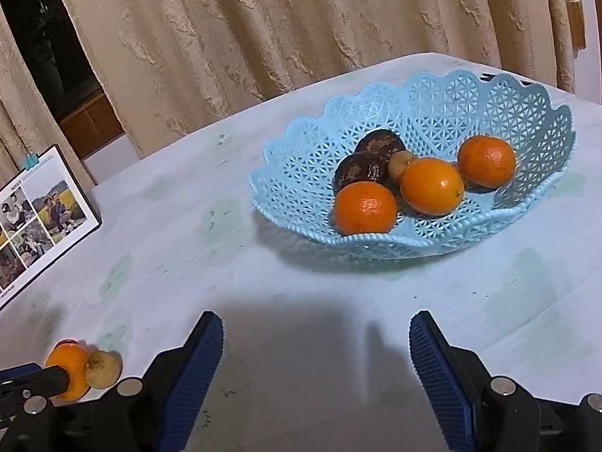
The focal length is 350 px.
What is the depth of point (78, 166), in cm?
70.1
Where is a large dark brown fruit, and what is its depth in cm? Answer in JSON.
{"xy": [362, 165], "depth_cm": 24.1}
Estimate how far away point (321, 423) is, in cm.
14.0
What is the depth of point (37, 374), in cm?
15.6
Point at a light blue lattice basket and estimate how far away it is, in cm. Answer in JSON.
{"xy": [435, 112], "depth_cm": 28.2}
